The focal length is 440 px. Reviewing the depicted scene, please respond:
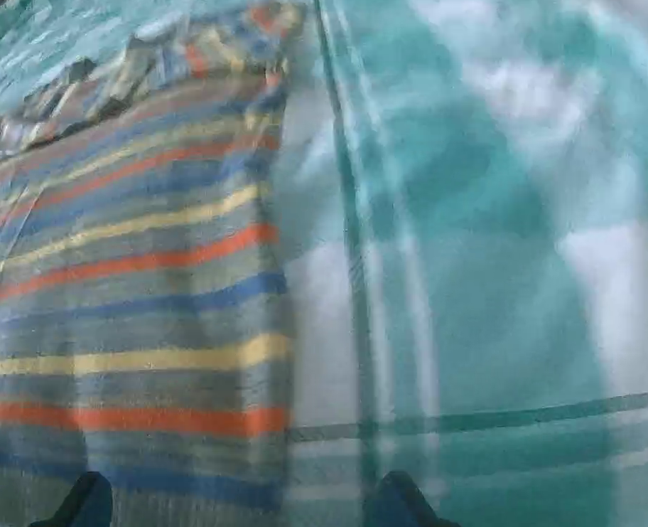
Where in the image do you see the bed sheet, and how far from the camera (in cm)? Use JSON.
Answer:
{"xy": [554, 244], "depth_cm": 17.8}

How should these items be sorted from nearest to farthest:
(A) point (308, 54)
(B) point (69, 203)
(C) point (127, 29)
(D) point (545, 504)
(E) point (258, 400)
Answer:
1. (D) point (545, 504)
2. (E) point (258, 400)
3. (B) point (69, 203)
4. (A) point (308, 54)
5. (C) point (127, 29)

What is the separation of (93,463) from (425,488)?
13.2 centimetres

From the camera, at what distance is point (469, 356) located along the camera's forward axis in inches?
6.11

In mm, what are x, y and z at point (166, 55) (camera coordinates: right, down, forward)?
(-143, -219, 387)

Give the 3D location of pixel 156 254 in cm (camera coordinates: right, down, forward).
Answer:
(-8.2, -0.6, 20.6)

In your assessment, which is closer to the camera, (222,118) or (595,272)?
(595,272)

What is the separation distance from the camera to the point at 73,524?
6.6 cm

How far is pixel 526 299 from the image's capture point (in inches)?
6.48

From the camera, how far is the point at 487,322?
0.532 ft

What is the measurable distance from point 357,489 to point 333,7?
44.2cm

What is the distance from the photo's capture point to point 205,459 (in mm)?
145

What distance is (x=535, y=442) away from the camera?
0.432ft

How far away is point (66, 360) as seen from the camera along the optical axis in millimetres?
175

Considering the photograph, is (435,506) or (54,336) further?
(54,336)

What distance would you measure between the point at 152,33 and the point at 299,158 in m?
0.405

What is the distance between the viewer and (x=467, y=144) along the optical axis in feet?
0.753

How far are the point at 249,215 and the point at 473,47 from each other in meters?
0.235
